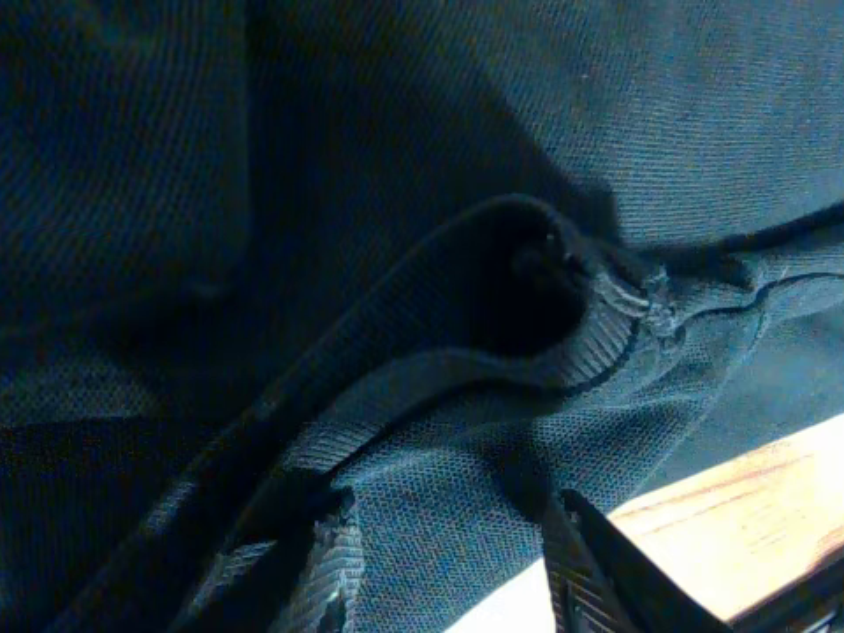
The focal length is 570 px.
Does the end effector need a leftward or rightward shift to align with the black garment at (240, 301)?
left
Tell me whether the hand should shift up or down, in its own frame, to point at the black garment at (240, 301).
up
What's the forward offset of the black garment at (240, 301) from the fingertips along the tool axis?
0.8 centimetres
